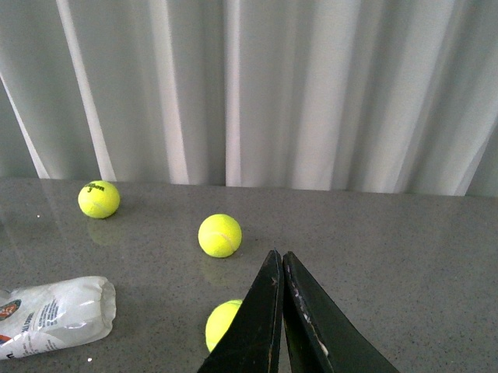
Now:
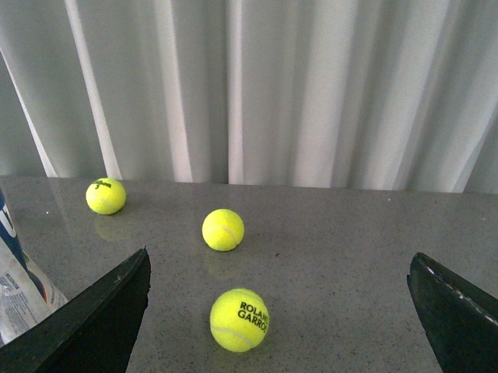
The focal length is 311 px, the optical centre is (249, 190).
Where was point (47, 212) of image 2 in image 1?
[38, 216]
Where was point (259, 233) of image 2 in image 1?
[257, 238]
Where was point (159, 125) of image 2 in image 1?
[155, 126]
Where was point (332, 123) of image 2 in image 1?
[332, 125]
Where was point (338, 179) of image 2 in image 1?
[338, 181]
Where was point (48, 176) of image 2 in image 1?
[40, 177]
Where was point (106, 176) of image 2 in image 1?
[99, 177]
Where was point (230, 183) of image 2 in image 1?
[228, 185]
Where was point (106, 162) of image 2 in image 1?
[100, 162]
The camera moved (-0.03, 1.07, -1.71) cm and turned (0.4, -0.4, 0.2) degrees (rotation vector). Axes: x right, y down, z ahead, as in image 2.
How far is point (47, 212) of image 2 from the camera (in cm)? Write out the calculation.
Match in image 1: (38, 216)
Lens distortion: small
Without the rotation = (38, 216) rotated by (-0.4, 0.4, -0.2) degrees = (41, 219)
Shift in y = 219 - 212 = 7 px, too small to triangulate
Depth by eye ≈ 60.4 cm
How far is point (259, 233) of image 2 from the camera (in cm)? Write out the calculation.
Match in image 1: (257, 238)
Lens distortion: small
Without the rotation = (257, 238) rotated by (-0.4, 0.4, -0.2) degrees = (259, 240)
Shift in y = 240 - 233 = 7 px, too small to triangulate
Depth by eye ≈ 56.5 cm
